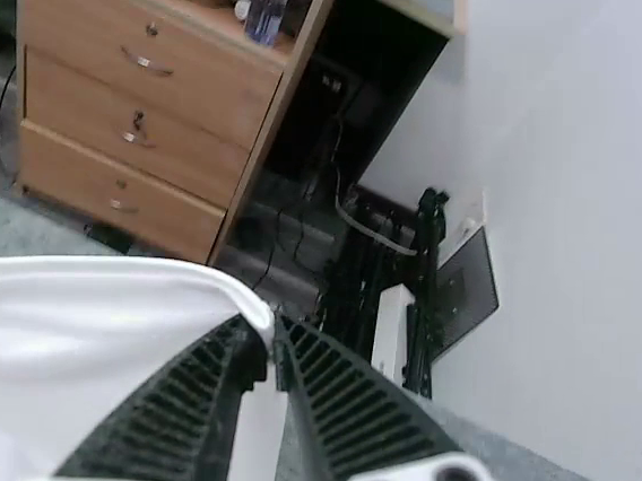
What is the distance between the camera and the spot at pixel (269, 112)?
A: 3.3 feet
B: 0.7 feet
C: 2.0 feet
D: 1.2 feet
A
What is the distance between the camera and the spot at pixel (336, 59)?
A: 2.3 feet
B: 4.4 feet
B
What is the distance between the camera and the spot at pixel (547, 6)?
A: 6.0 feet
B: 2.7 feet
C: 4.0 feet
C
